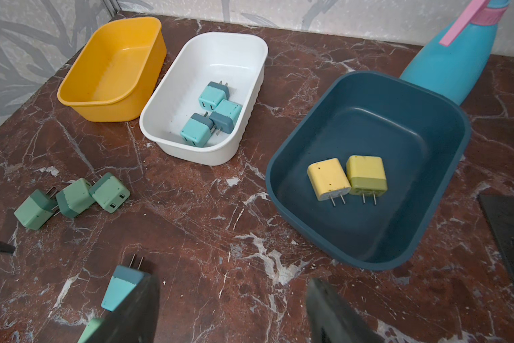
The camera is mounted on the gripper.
Rotate the picture 90 degrees anticlockwise: which edge, top or bottom, is the dark blue bin @ 377,116 now closer to? Top.
Pushing the dark blue bin @ 377,116 from its right side in the image, would it travel toward the edge or the middle of the photo? The middle.
